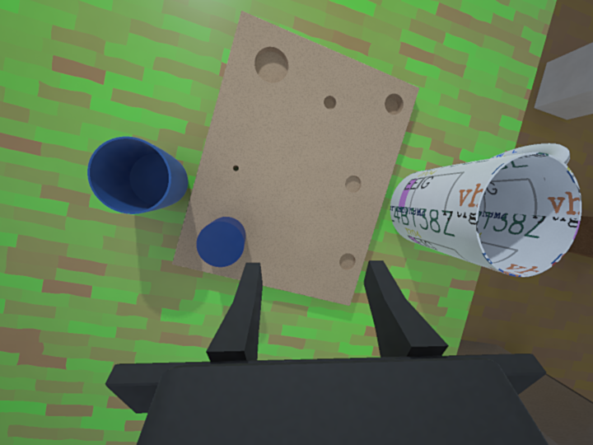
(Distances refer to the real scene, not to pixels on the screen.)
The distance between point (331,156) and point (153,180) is 14 centimetres.
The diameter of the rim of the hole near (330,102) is 1 centimetre.
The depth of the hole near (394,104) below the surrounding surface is 1 centimetre.
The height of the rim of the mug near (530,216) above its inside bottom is 9 centimetres.
